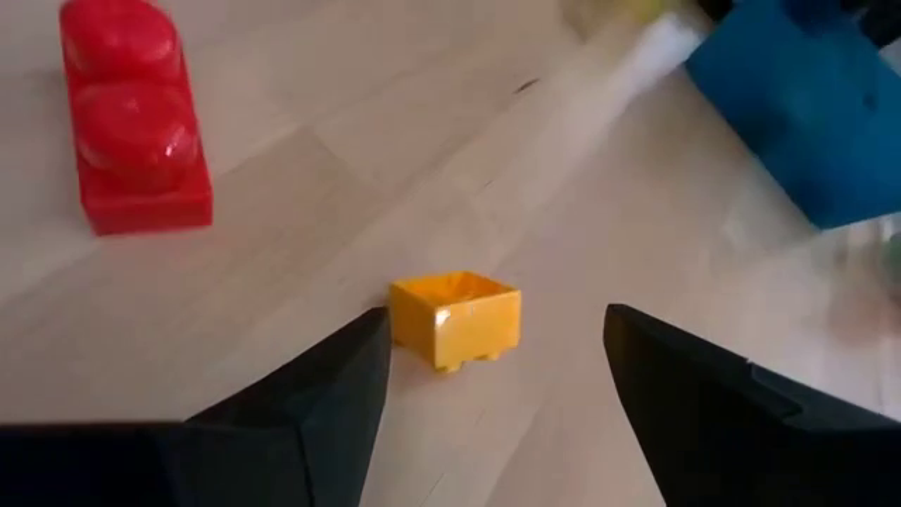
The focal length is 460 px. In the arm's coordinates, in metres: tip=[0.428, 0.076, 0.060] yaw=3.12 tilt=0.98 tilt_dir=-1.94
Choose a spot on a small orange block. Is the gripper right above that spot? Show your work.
Small orange block: at (454, 318)
Spot straight below the gripper: (430, 366)
Offset right in the picture ≈ 0.004 m
Offset up in the picture ≈ 0.013 m
Picture right, in the arm's axes = (cos(yaw), sin(yaw)) = (cos(3.12), sin(3.12)) = (-1.000, 0.022)
Picture up, in the arm's axes = (-sin(yaw), cos(yaw)) = (-0.022, -1.000)
Move = offset right × picture right + offset up × picture up = 0.004 × (-1.000, 0.022) + 0.013 × (-0.022, -1.000) = (-0.004, -0.013) m
Target = tip + move = (0.428, 0.076) + (-0.004, -0.013) = (0.424, 0.063) m
Distance to move = √((-0.004)² + (-0.013)²) = 0.014 m
Lined up (within 0.02 m)? 0.014 < 0.02, so yes
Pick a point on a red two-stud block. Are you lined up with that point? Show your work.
Red two-stud block: at (133, 120)
Spot straight below the gripper: (430, 366)
Offset right in the picture ≈ -0.091 m
Offset up in the picture ≈ 0.050 m
Picture right, in the arm's axes = (cos(yaw), sin(yaw)) = (cos(3.12), sin(3.12)) = (-1.000, 0.022)
Picture up, in the arm's axes = (-sin(yaw), cos(yaw)) = (-0.022, -1.000)
Move = offset right × picture right + offset up × picture up = -0.091 × (-1.000, 0.022) + 0.050 × (-0.022, -1.000) = (0.090, -0.052) m
Target = tip + move = (0.428, 0.076) + (0.090, -0.052) = (0.518, 0.024) m
Distance to move = √(0.090² + (-0.052)²) = 0.104 m
Lined up (within 0.02 m)? 0.104 ≥ 0.02, so no
